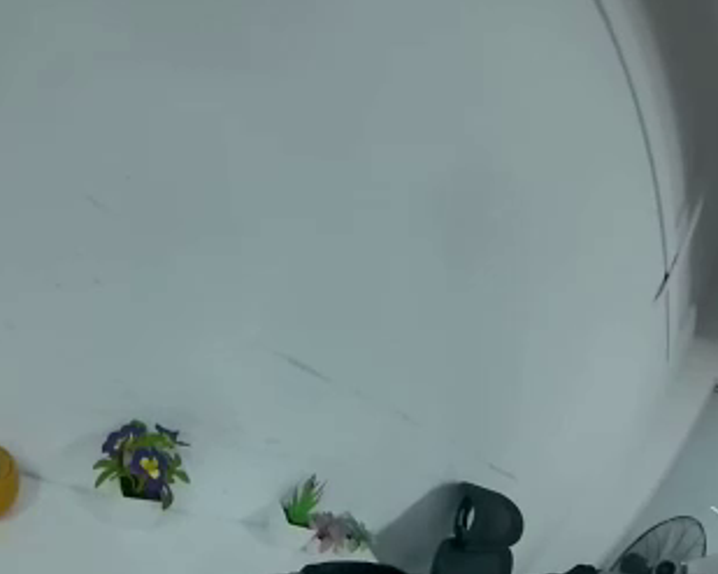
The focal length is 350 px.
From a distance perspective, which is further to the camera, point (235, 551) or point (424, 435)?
point (424, 435)

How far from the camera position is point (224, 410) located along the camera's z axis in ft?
1.491

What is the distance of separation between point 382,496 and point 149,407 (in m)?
0.535

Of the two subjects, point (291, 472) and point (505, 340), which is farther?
point (505, 340)

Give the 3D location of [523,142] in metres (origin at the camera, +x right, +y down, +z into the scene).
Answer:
(0.313, -0.287, 0.676)

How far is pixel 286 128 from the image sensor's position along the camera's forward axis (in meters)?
0.443

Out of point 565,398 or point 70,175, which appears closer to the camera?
point 70,175

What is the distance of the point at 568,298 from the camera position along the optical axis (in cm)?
89.5

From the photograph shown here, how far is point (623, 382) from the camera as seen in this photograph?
1377 mm

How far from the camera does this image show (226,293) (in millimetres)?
435

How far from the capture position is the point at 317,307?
1.669ft

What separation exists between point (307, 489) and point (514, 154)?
28.48 inches

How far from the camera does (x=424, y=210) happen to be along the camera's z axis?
57.8 centimetres

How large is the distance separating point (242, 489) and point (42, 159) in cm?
54.0

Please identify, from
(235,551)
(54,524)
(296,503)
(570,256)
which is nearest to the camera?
(54,524)

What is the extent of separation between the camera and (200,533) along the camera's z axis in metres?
0.412

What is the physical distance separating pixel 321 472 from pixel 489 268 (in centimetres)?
50.3

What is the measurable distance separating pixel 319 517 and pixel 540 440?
2.750ft

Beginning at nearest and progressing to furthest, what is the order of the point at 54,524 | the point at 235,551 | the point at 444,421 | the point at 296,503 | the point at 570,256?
the point at 54,524 → the point at 235,551 → the point at 296,503 → the point at 444,421 → the point at 570,256

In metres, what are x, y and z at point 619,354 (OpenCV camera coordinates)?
(1.028, 0.199, 1.239)

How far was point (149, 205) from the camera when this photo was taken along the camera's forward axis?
37.1 cm

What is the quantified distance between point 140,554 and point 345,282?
0.478 meters

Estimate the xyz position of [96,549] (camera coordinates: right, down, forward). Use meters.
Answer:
(-0.321, 0.299, 0.272)
